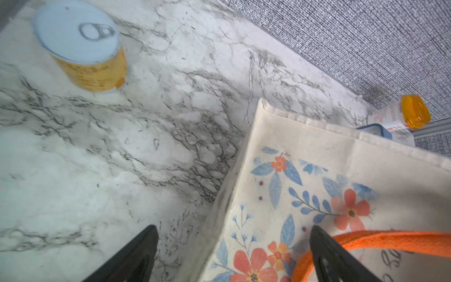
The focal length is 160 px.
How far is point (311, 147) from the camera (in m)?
0.190
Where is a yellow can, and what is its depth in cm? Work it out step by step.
Position in the image: (83, 48)
Opposite edges: (58, 65), (112, 20)
Apparent size = √((112 - 58)² + (65 - 20)²) = 70 px
Real size ≈ 7.5 cm
Distance = focal length × real size / apparent size = 160 × 7.5 / 70 = 17.1 cm
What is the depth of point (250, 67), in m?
0.346
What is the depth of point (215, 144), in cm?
27.4
